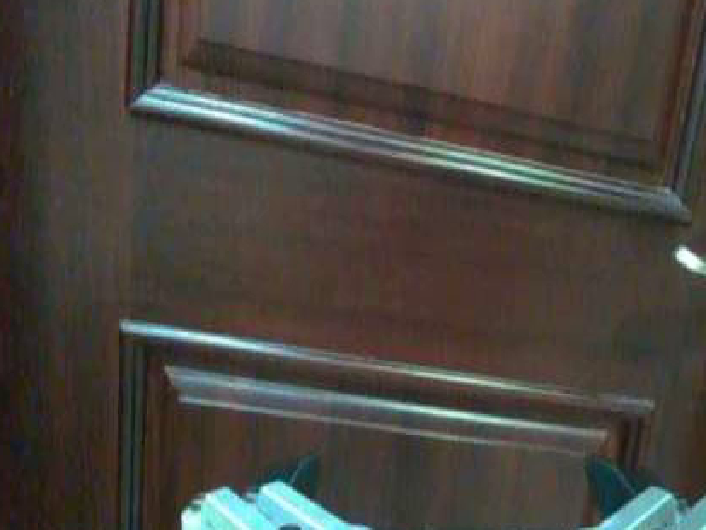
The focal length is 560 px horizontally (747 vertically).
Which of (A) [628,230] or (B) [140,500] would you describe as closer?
(A) [628,230]

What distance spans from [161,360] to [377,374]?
6.47 inches

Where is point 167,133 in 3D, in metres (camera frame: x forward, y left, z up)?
(0.416, 0.129, 0.069)

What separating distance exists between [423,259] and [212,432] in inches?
7.66

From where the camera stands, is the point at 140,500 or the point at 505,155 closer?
the point at 505,155

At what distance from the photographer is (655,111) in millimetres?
401

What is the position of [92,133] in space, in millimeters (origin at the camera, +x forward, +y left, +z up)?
(416, 180, 68)

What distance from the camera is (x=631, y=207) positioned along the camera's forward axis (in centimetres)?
41.2

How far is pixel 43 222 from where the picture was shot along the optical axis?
0.426m

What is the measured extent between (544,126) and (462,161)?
6.5cm

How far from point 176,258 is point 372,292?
14.5 centimetres

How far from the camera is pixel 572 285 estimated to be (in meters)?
0.423

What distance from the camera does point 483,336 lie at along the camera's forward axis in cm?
43.2

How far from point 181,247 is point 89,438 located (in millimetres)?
135

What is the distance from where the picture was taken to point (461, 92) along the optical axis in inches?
15.95

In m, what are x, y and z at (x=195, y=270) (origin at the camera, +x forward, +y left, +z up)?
(0.431, 0.115, -0.003)

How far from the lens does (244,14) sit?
402mm

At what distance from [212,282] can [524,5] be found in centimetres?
27.6

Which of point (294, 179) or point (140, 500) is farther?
point (140, 500)

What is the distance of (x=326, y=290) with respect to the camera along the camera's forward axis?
16.95 inches

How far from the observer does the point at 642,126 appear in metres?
0.404
